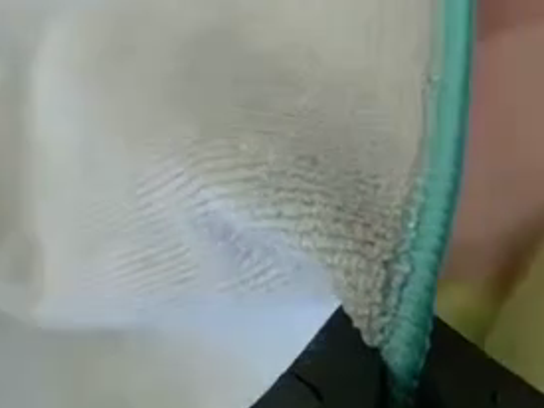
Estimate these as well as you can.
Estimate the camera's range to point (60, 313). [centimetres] 20.2
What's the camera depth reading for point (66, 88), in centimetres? 20.7
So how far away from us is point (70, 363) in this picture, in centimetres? 20.2
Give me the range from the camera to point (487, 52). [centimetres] 22.9
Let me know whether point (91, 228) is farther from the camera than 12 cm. yes
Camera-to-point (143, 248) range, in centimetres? 19.3
